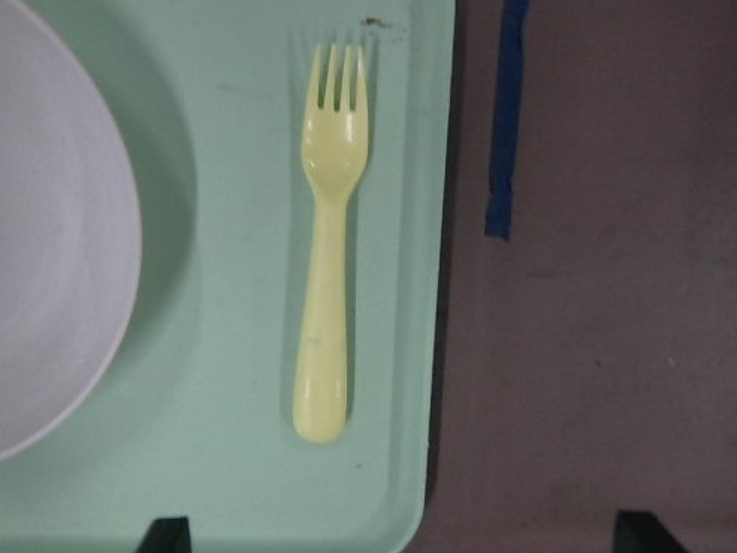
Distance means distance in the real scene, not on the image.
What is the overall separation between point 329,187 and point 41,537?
194 millimetres

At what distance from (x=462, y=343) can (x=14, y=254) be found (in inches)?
7.15

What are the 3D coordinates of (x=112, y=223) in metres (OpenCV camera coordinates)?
(-0.095, -0.020, 0.256)

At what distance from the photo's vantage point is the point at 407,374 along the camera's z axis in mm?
288

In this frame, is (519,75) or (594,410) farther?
(594,410)

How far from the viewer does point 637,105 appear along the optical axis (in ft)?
0.898

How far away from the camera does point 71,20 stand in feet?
0.832

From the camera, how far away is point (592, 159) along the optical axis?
27.7cm

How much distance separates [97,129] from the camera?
24.6 cm

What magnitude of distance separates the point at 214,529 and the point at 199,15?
211 mm

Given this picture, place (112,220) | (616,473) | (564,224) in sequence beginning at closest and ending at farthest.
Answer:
(112,220)
(564,224)
(616,473)

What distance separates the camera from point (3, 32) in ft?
0.798

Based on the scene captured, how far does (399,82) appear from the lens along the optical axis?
266mm

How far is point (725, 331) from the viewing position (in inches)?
11.58

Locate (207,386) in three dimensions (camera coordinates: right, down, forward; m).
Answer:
(-0.067, 0.045, 0.284)

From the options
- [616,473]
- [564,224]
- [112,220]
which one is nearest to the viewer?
[112,220]

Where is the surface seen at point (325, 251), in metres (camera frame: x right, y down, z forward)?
(-0.017, -0.010, 0.272)

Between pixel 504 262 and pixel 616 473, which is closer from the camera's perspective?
pixel 504 262

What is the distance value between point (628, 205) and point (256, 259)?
0.493ft

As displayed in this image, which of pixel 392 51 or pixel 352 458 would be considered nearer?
pixel 392 51

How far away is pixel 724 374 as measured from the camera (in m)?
0.298

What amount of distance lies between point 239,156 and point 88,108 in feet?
0.186

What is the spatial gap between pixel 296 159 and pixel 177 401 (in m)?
0.111
